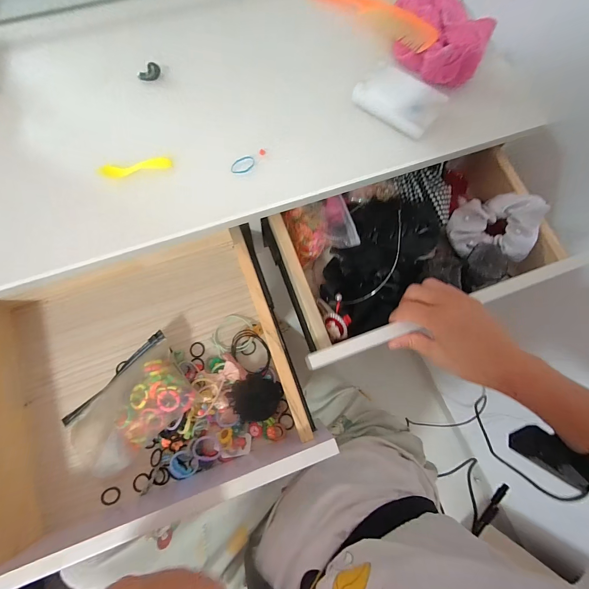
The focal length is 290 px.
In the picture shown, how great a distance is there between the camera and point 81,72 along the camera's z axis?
1.119ft

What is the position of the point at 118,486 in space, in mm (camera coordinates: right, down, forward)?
(-218, 236, 345)

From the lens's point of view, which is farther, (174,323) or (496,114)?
(496,114)

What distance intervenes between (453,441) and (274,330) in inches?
37.32

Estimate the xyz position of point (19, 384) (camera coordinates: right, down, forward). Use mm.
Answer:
(-354, 116, 360)

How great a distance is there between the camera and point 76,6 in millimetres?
372

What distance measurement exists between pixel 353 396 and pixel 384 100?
450mm

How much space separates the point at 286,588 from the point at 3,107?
0.655 metres

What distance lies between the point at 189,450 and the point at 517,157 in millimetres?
642

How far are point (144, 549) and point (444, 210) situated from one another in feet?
2.291

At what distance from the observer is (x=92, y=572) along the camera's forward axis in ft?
1.445

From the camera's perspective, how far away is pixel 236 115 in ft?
1.270

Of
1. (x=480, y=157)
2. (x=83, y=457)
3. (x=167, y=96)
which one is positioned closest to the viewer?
(x=83, y=457)

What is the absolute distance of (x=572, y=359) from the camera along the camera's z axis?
48.4cm

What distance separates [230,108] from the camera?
38.6cm

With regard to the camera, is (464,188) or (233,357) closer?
(233,357)

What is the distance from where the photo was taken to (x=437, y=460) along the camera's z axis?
3.292 ft

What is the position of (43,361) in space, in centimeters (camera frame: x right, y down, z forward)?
(-35.7, 9.6, 39.8)

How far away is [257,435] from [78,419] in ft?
0.743

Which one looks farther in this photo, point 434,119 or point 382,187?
point 382,187

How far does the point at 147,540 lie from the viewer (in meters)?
0.452

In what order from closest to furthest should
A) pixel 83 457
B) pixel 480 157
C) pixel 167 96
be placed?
pixel 83 457 < pixel 167 96 < pixel 480 157

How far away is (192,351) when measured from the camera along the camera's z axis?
0.388m
